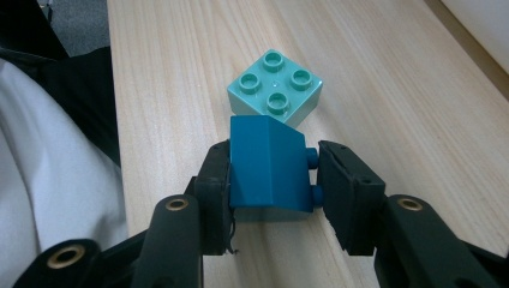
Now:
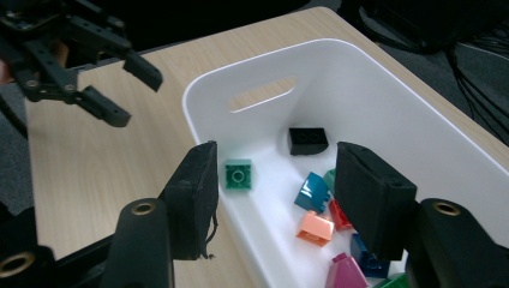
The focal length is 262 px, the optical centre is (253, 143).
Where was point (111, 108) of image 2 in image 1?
out of view
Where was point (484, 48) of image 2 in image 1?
out of view
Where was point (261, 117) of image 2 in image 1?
out of view
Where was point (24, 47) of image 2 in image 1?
out of view
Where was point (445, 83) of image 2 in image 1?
out of view
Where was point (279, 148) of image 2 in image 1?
out of view
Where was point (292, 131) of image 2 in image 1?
out of view
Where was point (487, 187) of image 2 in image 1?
out of view
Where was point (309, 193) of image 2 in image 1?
out of view
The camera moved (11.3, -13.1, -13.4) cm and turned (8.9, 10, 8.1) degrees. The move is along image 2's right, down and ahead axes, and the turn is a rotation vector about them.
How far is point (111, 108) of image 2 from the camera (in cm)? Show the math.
Same point in image 1: out of view, so can't triangulate
Estimated depth: about 21.1 cm
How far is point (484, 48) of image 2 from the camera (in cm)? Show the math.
Same point in image 1: out of view, so can't triangulate
Estimated depth: about 157.9 cm
